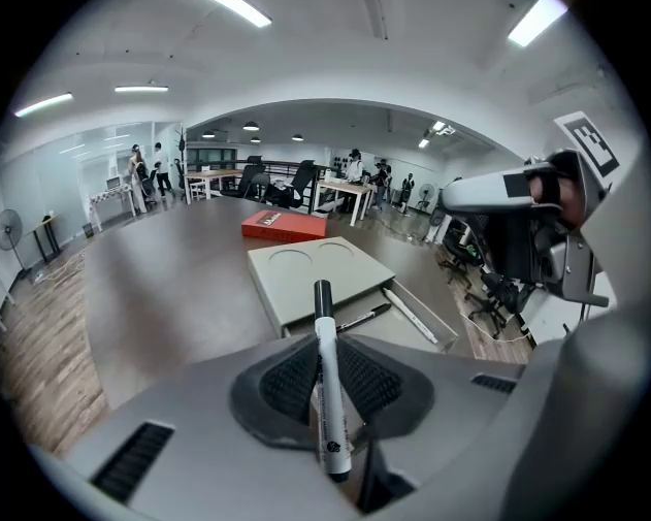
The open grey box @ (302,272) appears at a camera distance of 10.0 inches.
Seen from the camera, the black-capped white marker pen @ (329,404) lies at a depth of 3.4 inches.
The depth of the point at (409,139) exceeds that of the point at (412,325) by 153.1 inches.
